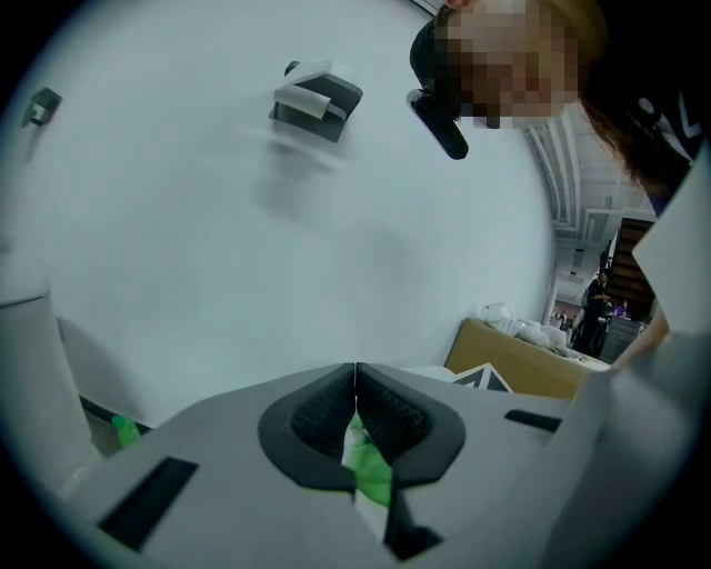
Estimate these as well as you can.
estimated depth of the point at (321, 167) ... 34.7cm
estimated depth of the point at (432, 176) ... 47.2cm
estimated depth of the point at (244, 226) ... 31.1cm
estimated depth of the point at (214, 226) ... 28.5cm
estimated depth of the point at (418, 167) ... 44.5cm
